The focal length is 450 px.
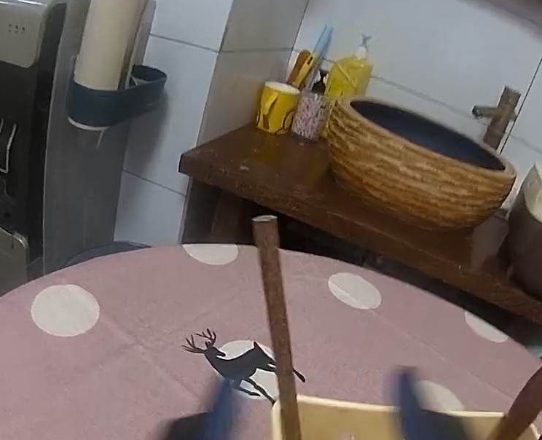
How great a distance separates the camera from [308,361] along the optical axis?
41.9 cm

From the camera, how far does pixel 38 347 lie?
345mm

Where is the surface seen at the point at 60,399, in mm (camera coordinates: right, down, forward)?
(-172, 137, 307)

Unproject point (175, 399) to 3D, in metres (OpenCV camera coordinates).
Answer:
(-0.081, 0.145, 0.341)

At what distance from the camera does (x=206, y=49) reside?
78.2cm

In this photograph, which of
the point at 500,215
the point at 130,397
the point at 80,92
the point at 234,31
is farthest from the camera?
the point at 500,215

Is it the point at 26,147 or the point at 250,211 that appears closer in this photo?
the point at 26,147

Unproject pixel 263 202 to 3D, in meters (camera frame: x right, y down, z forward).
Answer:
(-0.013, -0.030, 0.775)

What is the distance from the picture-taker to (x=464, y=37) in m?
0.958

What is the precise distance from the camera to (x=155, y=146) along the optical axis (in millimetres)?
893

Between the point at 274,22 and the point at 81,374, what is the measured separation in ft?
2.773

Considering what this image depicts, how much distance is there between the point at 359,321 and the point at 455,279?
0.287 meters

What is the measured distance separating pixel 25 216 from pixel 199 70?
0.412 meters

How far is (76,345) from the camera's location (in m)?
0.360

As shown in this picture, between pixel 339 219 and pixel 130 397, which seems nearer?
pixel 130 397

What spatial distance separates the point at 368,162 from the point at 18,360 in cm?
60.4

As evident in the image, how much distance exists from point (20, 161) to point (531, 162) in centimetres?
113.7

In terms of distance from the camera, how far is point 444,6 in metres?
0.949

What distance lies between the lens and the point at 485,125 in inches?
39.94

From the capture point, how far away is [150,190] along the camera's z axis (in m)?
0.940

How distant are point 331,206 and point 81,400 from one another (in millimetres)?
541

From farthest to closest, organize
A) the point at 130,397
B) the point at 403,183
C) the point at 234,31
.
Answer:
the point at 234,31
the point at 403,183
the point at 130,397
